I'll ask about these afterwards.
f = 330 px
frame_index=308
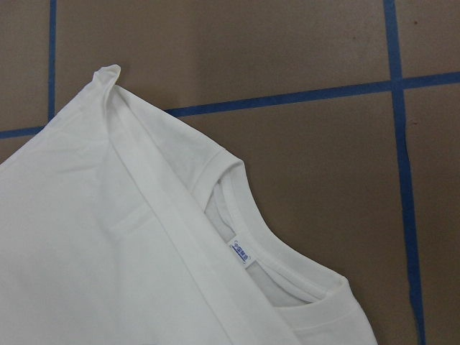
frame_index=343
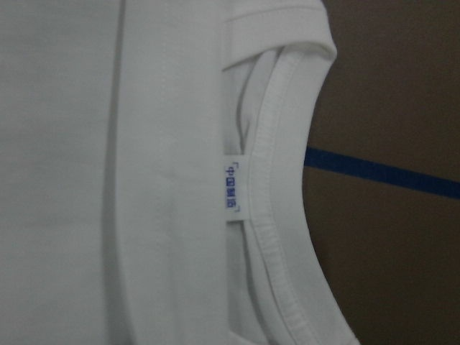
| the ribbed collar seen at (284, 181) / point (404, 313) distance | 98mm |
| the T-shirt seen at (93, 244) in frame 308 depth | 358mm |
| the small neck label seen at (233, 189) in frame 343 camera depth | 151mm |
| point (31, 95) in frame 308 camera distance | 424mm |
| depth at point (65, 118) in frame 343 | 132mm |
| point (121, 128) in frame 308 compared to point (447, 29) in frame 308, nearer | point (447, 29) in frame 308 |
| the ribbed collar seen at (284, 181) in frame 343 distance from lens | 158mm |
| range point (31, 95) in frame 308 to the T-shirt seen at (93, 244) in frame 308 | 216mm |
